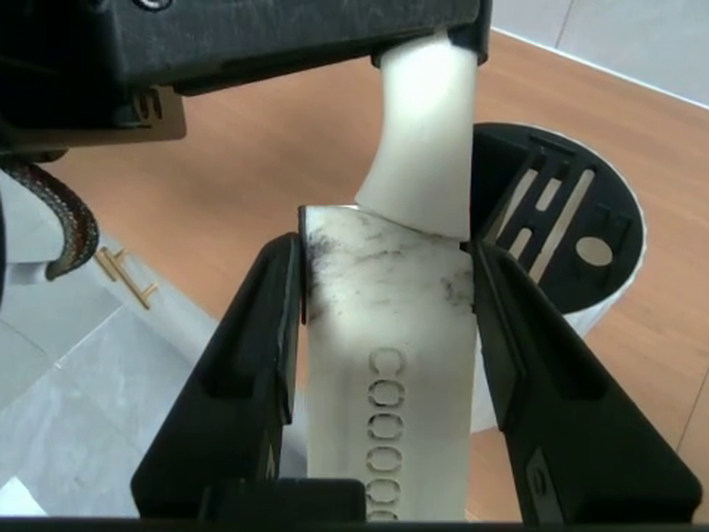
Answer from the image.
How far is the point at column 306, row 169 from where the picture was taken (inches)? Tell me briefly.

Along the camera's viewing axis, the point at column 306, row 169 is 24.1 inches out.

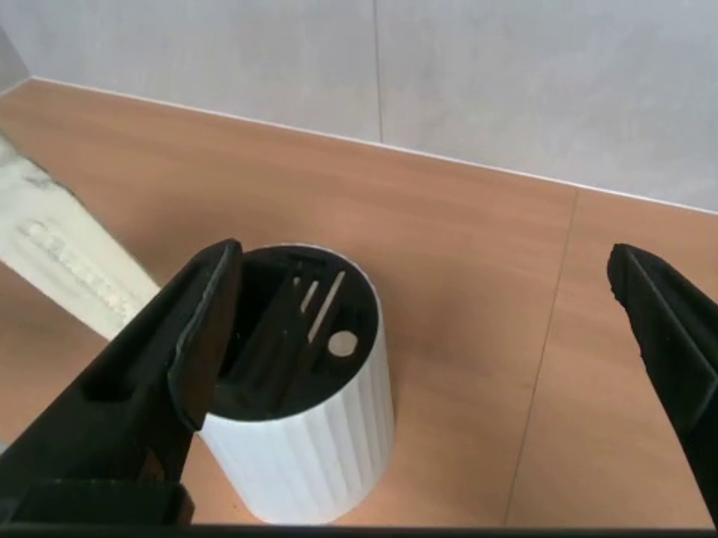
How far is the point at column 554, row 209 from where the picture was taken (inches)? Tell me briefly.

Along the camera's viewing axis, the point at column 554, row 209 is 26.3 inches out.

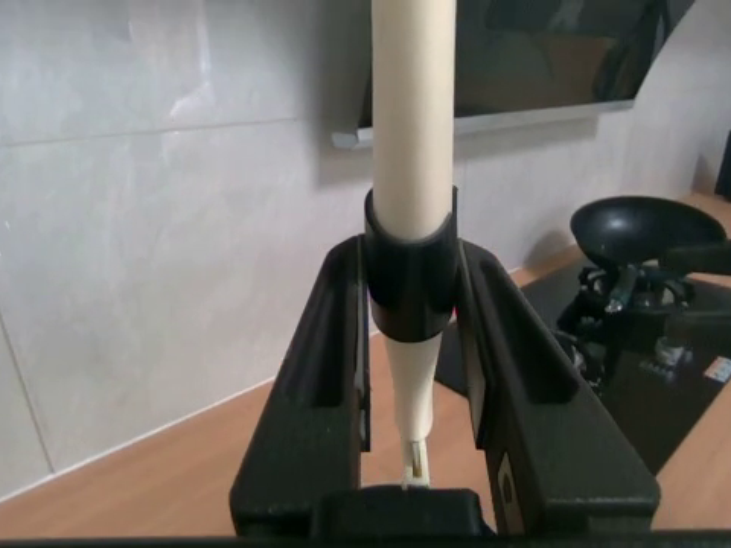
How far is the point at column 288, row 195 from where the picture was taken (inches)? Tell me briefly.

Along the camera's viewing axis, the point at column 288, row 195 is 29.3 inches out.

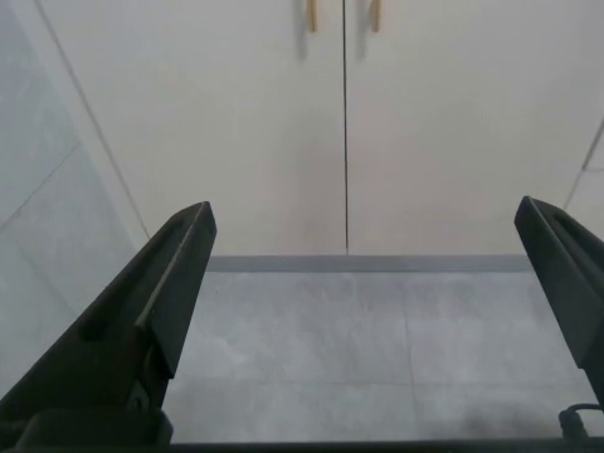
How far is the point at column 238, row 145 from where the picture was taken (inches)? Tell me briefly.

Along the camera's viewing axis, the point at column 238, row 145 is 28.0 inches out.

